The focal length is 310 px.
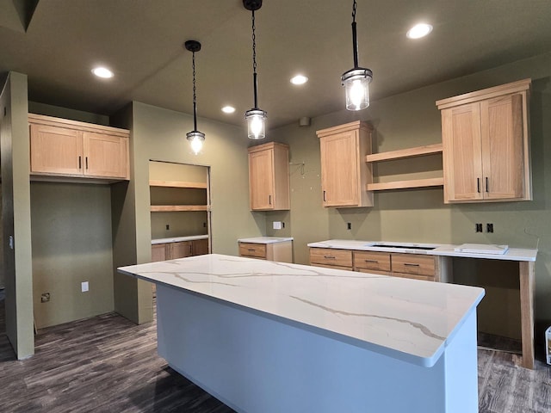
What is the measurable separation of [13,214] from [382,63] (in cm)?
370

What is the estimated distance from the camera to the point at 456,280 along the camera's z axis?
3.22m

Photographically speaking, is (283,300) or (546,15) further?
(546,15)

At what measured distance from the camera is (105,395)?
225cm

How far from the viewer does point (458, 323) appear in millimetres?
1041

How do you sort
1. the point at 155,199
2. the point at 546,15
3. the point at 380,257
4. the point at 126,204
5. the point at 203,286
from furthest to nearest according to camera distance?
the point at 155,199, the point at 126,204, the point at 380,257, the point at 546,15, the point at 203,286

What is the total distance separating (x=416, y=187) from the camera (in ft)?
11.2

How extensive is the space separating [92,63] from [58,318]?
2.99m

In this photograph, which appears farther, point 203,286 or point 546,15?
point 546,15

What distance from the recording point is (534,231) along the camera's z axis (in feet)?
9.17

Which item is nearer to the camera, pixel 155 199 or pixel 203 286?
pixel 203 286

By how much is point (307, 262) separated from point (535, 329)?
2606 millimetres

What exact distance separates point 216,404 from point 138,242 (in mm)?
2146

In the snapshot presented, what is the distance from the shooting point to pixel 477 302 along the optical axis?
1281mm

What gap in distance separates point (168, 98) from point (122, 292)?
2.50 meters

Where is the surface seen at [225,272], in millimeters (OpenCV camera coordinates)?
(-338, 442, 2059)

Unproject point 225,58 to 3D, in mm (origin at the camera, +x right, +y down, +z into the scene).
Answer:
(-428, -1285, 2654)

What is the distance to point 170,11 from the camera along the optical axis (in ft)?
6.64

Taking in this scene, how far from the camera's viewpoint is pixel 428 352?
833mm

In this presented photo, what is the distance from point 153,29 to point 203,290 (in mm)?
1896

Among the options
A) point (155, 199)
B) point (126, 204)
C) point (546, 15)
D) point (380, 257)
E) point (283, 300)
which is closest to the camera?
point (283, 300)

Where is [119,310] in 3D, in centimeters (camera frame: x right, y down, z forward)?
(-206, 136, 404)

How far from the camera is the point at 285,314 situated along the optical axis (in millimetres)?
1179
